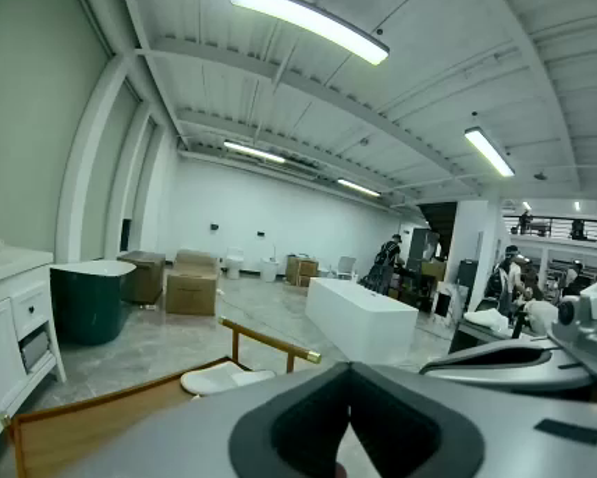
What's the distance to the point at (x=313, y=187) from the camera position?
528.6 cm.
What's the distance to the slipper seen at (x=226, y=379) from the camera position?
52.4 cm.
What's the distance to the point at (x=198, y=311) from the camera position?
238.3 cm.
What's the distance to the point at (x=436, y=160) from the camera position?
271.2 cm.
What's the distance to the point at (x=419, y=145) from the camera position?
259.5 cm.
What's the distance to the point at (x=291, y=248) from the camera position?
541.6 cm.
